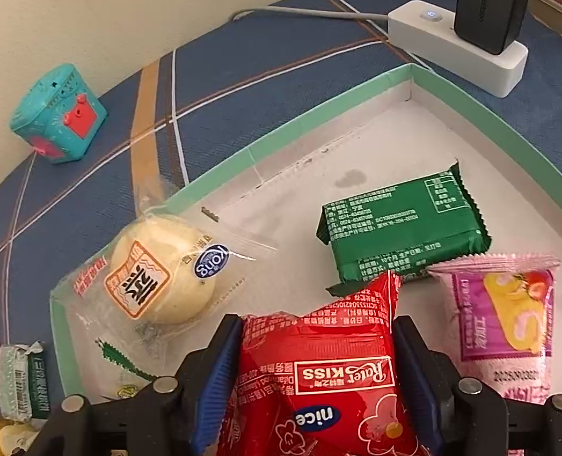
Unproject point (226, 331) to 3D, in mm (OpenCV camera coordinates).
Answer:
(-17, 32, 100)

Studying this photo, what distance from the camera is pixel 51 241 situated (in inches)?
10.00

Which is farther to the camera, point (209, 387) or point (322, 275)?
point (322, 275)

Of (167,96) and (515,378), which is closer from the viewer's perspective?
(515,378)

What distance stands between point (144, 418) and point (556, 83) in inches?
12.88

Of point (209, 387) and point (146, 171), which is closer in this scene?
point (209, 387)

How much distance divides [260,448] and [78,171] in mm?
313

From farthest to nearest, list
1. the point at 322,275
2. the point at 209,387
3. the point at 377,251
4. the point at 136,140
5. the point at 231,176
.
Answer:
the point at 136,140
the point at 231,176
the point at 322,275
the point at 377,251
the point at 209,387

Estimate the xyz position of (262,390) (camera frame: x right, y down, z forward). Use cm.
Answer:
(-0.6, 4.7, 8.8)

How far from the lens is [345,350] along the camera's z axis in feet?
0.287

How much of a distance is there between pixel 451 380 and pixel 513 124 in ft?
0.631

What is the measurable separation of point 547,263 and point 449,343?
0.196 ft

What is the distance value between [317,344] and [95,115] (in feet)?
1.139

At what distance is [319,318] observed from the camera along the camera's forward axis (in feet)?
0.317

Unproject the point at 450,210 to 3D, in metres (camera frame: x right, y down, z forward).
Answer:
(0.077, -0.008, 0.137)

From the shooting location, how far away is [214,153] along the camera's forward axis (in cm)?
23.1

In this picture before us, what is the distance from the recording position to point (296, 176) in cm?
20.4

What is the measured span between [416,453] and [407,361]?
29 mm

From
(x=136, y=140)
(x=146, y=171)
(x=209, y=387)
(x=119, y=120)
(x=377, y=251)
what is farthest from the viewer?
(x=119, y=120)

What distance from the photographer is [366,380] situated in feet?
0.266

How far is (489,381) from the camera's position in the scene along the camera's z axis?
0.091 meters

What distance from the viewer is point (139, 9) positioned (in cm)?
29.9

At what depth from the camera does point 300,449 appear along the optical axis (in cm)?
8.6
